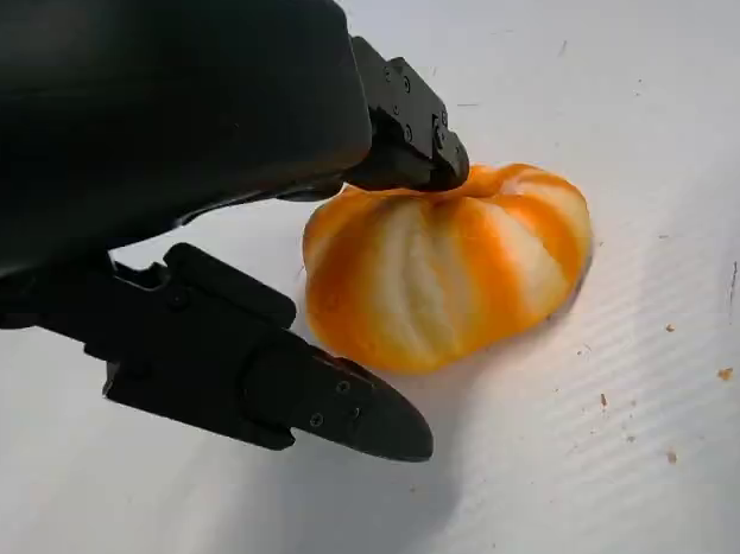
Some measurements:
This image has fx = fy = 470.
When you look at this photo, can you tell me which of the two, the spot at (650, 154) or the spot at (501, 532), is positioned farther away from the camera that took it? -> The spot at (650, 154).
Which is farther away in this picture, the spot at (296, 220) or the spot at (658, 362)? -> The spot at (296, 220).
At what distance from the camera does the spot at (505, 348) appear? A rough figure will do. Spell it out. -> Seventeen centimetres.
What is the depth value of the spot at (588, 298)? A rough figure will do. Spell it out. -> Seventeen centimetres.
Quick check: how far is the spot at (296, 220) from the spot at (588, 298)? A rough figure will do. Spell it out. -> Seventeen centimetres.
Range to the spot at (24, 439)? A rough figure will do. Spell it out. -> Twenty-four centimetres.
